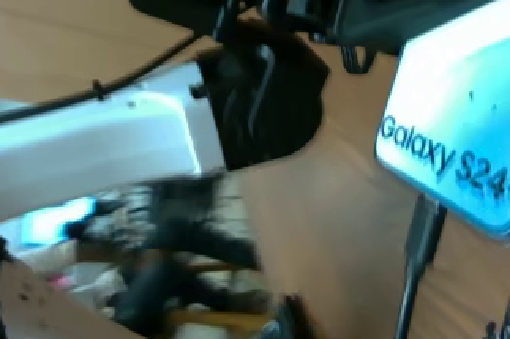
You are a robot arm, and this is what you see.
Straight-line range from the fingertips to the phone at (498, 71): 3.9 in.
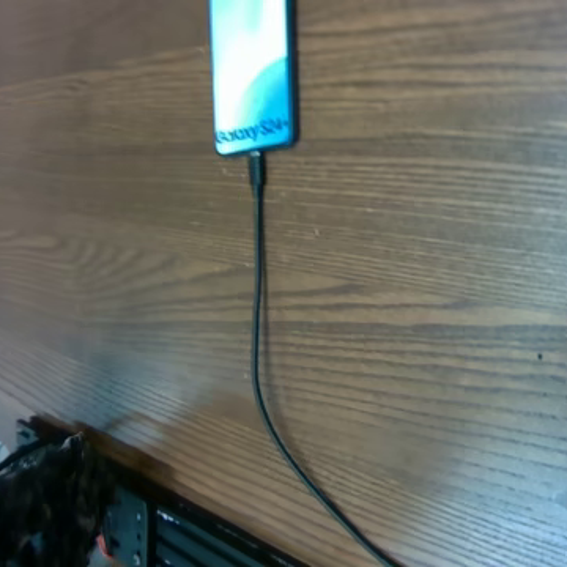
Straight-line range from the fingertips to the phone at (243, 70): 12.9 in.
